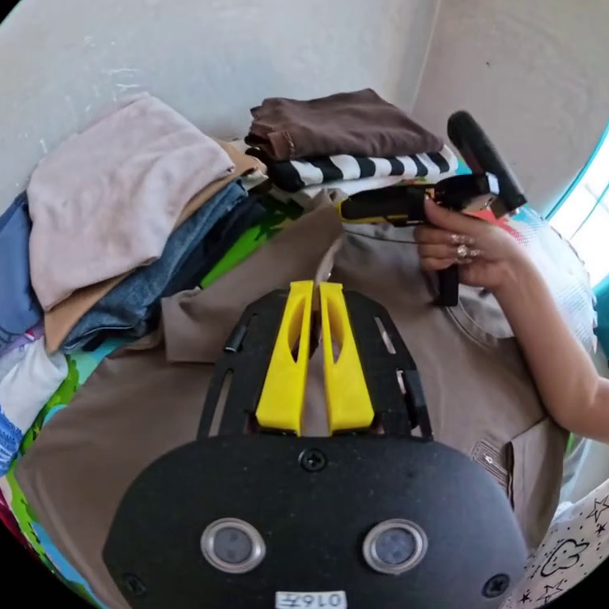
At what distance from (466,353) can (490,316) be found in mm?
86

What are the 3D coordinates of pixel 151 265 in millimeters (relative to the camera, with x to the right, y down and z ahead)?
(-183, -42, 236)

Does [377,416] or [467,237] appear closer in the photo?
[377,416]

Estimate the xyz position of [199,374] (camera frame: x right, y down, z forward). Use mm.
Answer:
(-129, 87, 259)

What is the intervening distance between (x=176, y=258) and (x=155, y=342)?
0.114 metres

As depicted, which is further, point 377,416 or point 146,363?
point 146,363

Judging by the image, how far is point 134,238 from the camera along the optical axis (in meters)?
0.193

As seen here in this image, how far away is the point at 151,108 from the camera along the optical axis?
0.267 metres

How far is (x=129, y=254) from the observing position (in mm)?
194

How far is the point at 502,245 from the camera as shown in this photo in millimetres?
185

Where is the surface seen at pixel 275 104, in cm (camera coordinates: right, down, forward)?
(-7.9, -47.1, 40.7)

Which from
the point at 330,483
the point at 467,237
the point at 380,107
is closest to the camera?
the point at 330,483

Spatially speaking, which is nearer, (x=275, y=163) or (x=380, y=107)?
(x=275, y=163)

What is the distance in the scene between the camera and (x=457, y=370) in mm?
256

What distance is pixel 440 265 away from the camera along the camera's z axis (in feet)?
0.753

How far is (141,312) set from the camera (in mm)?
229

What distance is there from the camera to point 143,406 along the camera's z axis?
0.765 ft

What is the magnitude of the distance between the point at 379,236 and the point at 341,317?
0.306 meters

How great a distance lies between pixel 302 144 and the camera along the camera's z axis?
31.4cm

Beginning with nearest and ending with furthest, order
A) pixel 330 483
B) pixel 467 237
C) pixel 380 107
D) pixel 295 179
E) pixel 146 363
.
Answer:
1. pixel 330 483
2. pixel 467 237
3. pixel 146 363
4. pixel 295 179
5. pixel 380 107

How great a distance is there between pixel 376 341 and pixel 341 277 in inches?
9.50

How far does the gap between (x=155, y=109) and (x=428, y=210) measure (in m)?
0.491

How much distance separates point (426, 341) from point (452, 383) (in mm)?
67
